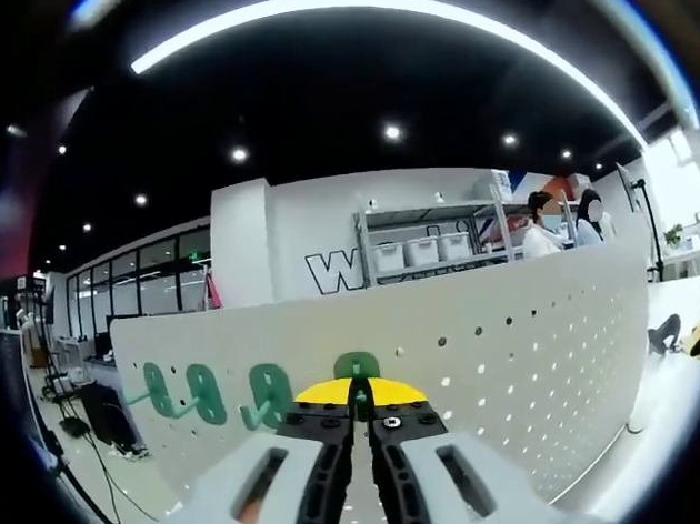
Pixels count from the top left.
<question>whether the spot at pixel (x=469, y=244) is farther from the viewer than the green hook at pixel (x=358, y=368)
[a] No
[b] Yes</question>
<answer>b</answer>
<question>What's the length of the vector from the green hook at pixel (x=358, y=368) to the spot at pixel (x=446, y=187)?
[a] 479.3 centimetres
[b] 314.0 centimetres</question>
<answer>b</answer>
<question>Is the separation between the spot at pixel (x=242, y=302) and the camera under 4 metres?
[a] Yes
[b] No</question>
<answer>a</answer>
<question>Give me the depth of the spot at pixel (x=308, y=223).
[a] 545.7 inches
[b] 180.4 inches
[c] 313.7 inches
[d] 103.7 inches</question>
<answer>d</answer>
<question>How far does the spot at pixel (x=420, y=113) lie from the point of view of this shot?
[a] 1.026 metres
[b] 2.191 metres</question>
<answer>b</answer>
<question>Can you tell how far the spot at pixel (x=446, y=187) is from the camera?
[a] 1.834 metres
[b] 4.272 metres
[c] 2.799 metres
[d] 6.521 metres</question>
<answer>c</answer>
